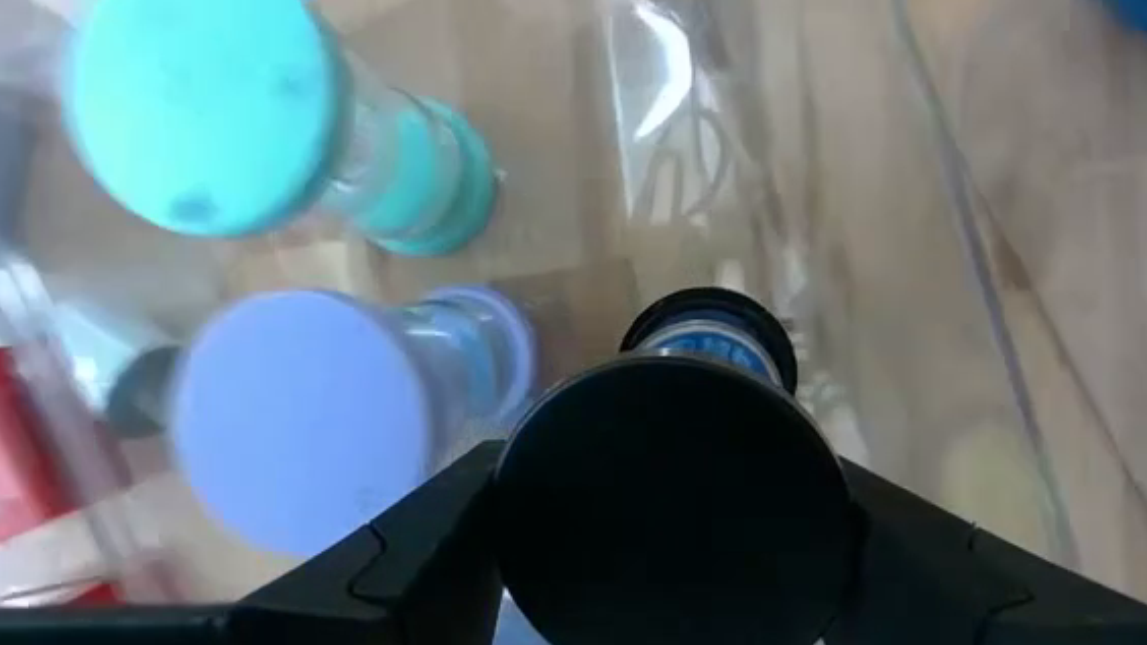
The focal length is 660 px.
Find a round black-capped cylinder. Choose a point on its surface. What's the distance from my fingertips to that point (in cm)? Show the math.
Where the fingertips would meet: at (647, 484), depth ~ 11.0 cm
Round black-capped cylinder: at (670, 503), depth ~ 8.1 cm
Ahead = object depth - fingertip depth = 8.1 - 11.0 = -2.9 cm
Right of the fingertips ~ 0.0 cm
Down from the fingertips ~ -0.2 cm
Straight-line distance = sqrt(ahead**2 + right**2 + down**2) = sqrt((-2.9)**2 + 0.0**2 + (-0.2)**2) = 2.9 cm
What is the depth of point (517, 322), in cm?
19.5
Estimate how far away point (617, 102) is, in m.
0.192
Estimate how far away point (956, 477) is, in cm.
19.5
